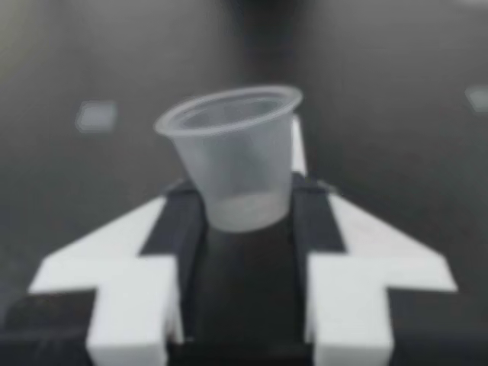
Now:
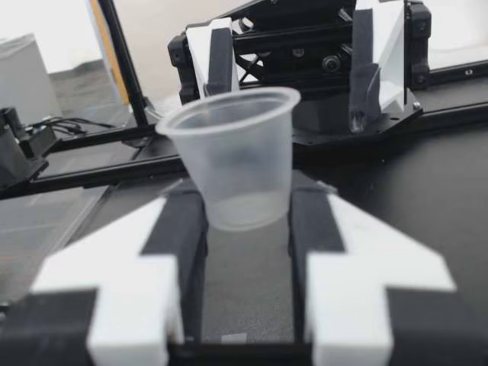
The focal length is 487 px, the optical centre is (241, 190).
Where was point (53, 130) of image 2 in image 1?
out of view
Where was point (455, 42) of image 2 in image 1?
out of view
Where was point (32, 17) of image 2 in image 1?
out of view
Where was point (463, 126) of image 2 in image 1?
out of view
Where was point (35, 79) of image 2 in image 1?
out of view
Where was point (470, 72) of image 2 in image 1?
out of view
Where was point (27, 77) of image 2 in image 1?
out of view
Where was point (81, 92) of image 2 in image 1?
out of view
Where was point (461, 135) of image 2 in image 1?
out of view
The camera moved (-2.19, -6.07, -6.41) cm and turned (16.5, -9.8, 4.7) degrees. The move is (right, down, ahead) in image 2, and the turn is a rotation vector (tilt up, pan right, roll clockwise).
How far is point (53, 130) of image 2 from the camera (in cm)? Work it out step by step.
Same point in image 1: out of view, so can't triangulate
Depth ≈ 89.2 cm
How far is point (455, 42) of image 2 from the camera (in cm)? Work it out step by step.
Same point in image 1: out of view, so can't triangulate
Depth ≈ 86.0 cm
